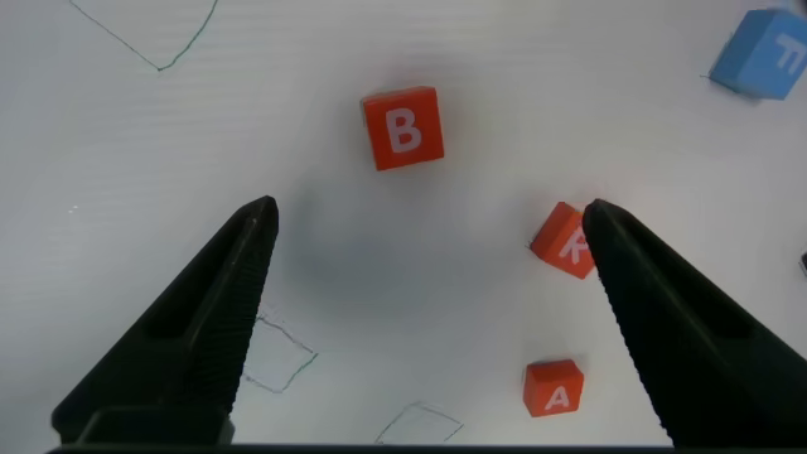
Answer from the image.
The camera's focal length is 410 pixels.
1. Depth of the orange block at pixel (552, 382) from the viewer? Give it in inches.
around 9.4 inches
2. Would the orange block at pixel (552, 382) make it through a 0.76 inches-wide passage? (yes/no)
no
